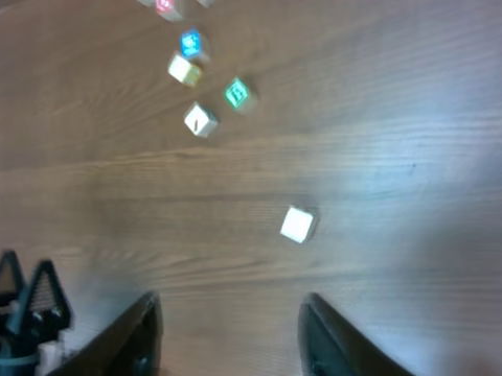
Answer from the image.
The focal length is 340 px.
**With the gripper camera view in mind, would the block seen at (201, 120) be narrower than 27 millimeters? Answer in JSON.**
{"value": false}

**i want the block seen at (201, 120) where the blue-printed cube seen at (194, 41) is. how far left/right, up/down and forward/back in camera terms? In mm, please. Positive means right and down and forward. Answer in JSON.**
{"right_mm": -11, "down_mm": -112, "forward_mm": 4}

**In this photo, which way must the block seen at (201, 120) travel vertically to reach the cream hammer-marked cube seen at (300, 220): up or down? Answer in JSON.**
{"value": "down"}

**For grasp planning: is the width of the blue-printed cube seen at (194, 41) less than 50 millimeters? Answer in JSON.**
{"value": true}

